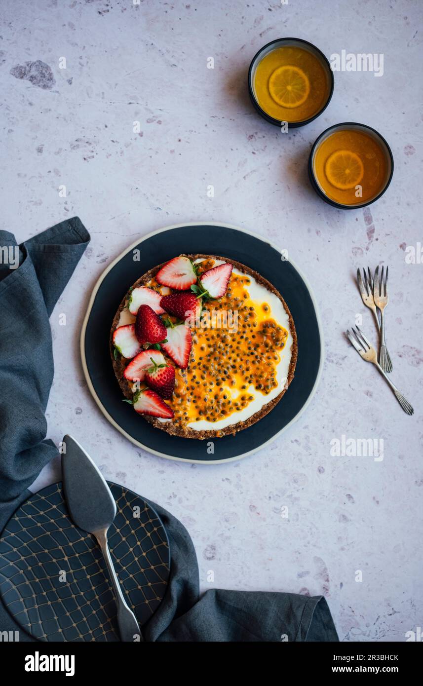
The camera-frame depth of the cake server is 107.6cm.
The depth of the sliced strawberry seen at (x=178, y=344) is 107.7cm.
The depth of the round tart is 108.8cm.
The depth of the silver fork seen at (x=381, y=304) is 115.2cm.
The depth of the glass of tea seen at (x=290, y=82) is 113.3cm.
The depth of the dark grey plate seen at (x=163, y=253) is 111.9cm.
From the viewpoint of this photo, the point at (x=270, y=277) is 112.9cm away.
